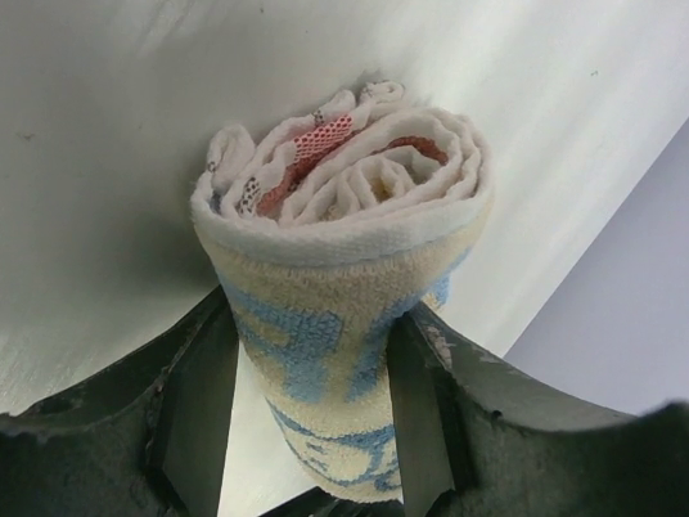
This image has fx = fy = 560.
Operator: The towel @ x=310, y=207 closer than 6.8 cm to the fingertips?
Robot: Yes
